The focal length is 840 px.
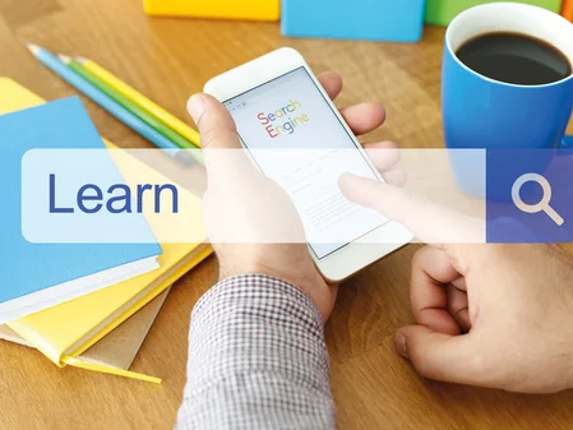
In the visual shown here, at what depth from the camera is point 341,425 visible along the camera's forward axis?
0.60 m

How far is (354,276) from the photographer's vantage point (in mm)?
684

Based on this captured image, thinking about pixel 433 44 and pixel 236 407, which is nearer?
pixel 236 407

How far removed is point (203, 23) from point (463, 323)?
1.49 ft

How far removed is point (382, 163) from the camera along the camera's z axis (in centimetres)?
73

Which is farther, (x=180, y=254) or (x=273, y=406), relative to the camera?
(x=180, y=254)

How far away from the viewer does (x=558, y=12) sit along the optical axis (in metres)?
0.86

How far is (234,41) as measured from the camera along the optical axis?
2.92 ft

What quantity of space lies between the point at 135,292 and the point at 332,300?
0.50 feet

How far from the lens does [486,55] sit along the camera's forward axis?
0.71 meters

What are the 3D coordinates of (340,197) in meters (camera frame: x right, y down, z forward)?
(0.04, -0.01, 0.69)

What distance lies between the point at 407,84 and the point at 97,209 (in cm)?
34

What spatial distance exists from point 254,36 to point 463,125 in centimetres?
29

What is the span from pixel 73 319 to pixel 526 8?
45cm

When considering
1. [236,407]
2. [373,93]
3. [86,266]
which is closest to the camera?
[236,407]

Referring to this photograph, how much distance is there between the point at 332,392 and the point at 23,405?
0.73ft

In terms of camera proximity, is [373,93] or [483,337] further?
[373,93]

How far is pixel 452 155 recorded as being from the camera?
2.40ft

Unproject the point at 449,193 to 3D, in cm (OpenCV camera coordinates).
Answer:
(15, -2, 75)

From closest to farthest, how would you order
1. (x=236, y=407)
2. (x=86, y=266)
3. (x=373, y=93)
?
(x=236, y=407) < (x=86, y=266) < (x=373, y=93)

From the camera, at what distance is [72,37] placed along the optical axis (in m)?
0.90

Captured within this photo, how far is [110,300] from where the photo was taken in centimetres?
65

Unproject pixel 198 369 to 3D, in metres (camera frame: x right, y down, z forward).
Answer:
(-0.06, 0.10, 0.55)
